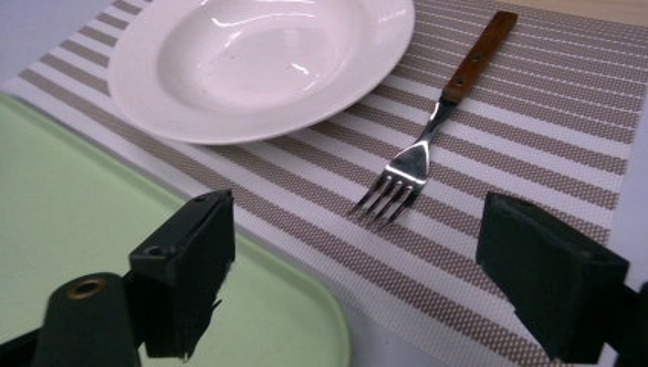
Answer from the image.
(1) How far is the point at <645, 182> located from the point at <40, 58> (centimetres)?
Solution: around 46.9cm
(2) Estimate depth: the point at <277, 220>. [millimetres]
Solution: around 186mm
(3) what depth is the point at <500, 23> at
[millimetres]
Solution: around 236mm
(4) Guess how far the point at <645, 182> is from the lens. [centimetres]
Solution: around 16.9cm
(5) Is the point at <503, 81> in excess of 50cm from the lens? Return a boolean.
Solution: false
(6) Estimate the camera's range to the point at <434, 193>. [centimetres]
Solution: around 18.2cm
